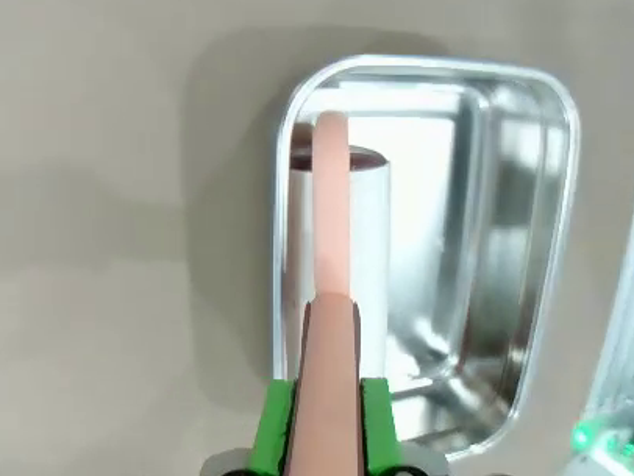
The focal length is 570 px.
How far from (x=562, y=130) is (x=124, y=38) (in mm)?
182

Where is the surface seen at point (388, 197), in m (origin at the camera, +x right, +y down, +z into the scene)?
(0.026, -0.015, 0.205)

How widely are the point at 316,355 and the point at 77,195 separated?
0.133 meters

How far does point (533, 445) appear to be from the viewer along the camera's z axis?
36.7cm

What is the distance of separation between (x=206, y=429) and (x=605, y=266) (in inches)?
10.21

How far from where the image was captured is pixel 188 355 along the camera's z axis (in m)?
0.261

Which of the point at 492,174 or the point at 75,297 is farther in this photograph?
the point at 492,174

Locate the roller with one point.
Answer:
(359, 255)

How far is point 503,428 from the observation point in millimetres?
265

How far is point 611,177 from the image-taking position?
0.307 meters

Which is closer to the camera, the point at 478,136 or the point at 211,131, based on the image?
the point at 211,131

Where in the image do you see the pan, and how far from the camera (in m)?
(555, 192), 0.229 m

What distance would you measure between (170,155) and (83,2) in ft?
0.241

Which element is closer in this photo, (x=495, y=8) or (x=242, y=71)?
(x=242, y=71)

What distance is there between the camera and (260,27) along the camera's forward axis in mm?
223

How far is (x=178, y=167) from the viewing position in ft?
0.760

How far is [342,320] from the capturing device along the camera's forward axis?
16.3 centimetres

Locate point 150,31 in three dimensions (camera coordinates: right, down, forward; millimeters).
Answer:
(-66, -82, 210)

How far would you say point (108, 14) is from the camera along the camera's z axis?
0.664ft
